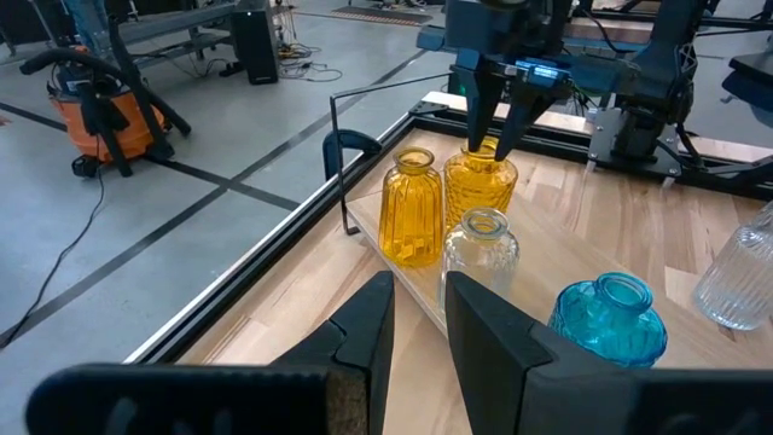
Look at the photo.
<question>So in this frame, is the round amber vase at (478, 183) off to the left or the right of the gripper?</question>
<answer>right</answer>
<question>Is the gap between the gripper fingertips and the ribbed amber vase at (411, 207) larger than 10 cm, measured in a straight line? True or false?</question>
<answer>true</answer>
